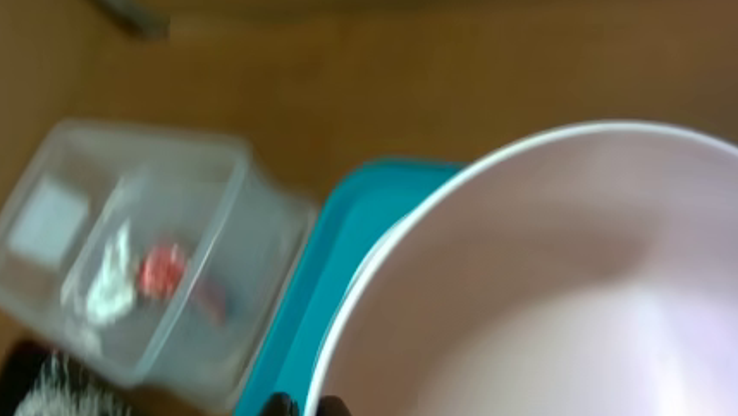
I need to know: is the spot at [253, 356] nearer the camera than the spot at [190, 256] is? (Y/N)
Answer: Y
Looking at this photo, what's the depth of the spot at [377, 415]? Measure in cm.
Answer: Judging by eye, the spot at [377, 415] is 11.1 cm from the camera.
Distance from camera to the spot at [14, 126]: does it exceed 40 cm? (Y/N)
Answer: Y
Guess how far the spot at [143, 231] is from the lens. Measure in cm.
Answer: The camera sees the spot at [143, 231] at a depth of 58.1 cm.
Say the depth of the spot at [542, 239]. Measure in cm.
Answer: The spot at [542, 239] is at a depth of 11.8 cm.
Along the viewing direction, how far away is the spot at [716, 164]? Measure in cm.
Answer: The camera sees the spot at [716, 164] at a depth of 9.9 cm.
